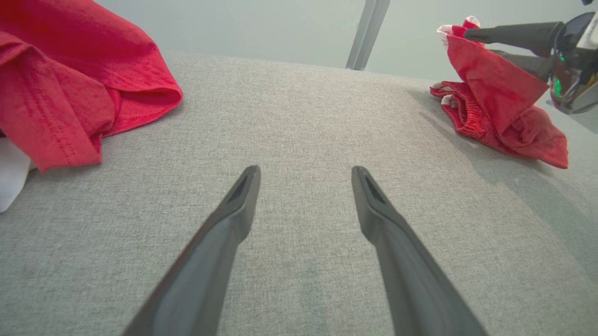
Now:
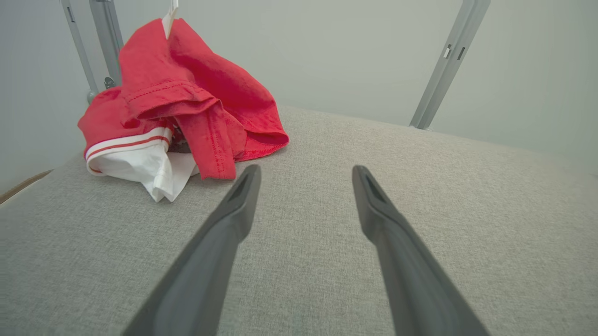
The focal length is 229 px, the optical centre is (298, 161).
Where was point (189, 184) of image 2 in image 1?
[33, 180]
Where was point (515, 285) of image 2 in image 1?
[449, 233]
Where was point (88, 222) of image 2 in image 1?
out of view
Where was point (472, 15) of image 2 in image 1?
out of view
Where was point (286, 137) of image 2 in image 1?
[178, 93]
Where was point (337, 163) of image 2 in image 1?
[252, 119]
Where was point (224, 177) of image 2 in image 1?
[79, 163]
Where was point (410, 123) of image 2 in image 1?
[346, 64]
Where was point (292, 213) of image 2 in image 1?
[187, 196]
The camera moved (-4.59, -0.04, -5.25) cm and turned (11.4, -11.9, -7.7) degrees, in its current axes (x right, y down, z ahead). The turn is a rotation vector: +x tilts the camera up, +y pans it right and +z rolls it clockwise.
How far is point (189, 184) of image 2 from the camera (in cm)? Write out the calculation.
Match in image 1: (33, 180)
Lens distortion: too large to triangulate
Estimated depth ≈ 24.3 cm
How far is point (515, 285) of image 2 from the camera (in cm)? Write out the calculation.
Match in image 1: (449, 233)
Lens distortion: too large to triangulate
Estimated depth ≈ 19.2 cm
